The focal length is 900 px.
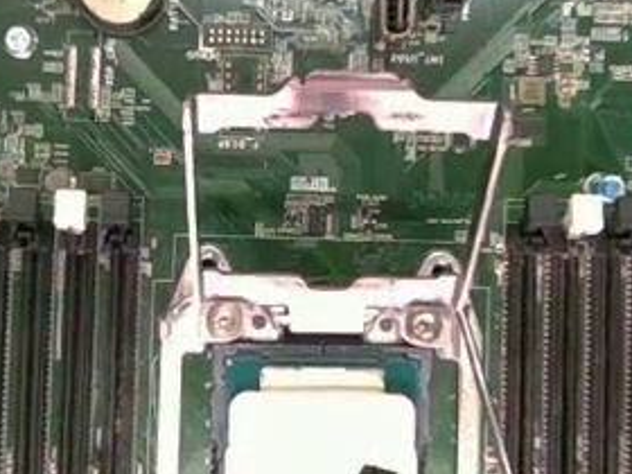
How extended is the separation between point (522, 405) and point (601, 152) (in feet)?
0.211

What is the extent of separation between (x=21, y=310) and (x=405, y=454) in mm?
95

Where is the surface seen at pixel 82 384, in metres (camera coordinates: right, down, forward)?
(-0.054, 0.034, 0.210)

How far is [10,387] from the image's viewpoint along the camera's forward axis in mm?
210

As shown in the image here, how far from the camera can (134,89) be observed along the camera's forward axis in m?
0.213

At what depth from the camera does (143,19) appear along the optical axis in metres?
0.207

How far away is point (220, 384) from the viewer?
8.32 inches

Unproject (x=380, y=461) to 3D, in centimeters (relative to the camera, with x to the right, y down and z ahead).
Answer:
(1.4, 5.0, 20.7)

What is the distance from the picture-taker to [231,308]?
0.210m

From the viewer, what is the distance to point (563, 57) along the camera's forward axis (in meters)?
0.220

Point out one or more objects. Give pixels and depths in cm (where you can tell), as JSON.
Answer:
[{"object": "hinged load plate", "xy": [337, 95]}, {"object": "socket", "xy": [314, 321], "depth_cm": 21.1}, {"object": "cpu", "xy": [314, 452], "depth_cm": 20.9}, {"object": "thin retention lever", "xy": [481, 231], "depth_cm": 21.6}]

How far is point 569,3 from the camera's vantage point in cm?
22.0

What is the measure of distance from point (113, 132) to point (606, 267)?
0.122 meters

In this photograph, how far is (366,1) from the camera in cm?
21.6

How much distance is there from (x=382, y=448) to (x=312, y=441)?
0.053 ft
